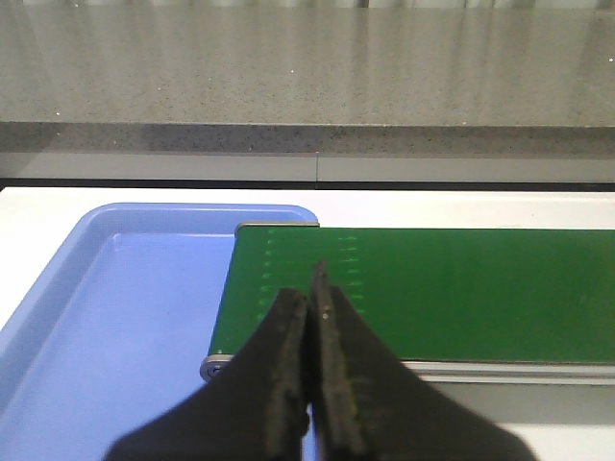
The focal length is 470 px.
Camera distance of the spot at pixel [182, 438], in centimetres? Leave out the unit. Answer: 5.9
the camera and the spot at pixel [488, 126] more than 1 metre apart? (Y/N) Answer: N
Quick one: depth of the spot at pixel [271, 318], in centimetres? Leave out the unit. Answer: 10.0
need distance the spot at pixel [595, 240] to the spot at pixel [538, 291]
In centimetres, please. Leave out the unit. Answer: 9.5
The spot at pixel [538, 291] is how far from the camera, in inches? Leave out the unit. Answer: 14.7
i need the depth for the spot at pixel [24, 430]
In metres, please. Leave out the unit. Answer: 0.347
